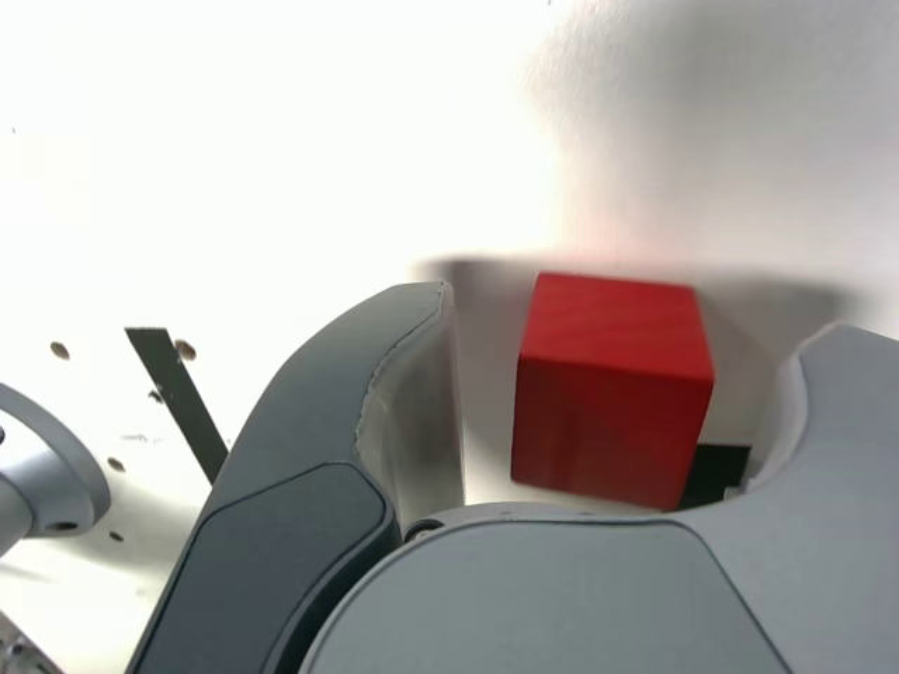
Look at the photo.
- the red cube at pixel (615, 378) physical width: 3.8 cm
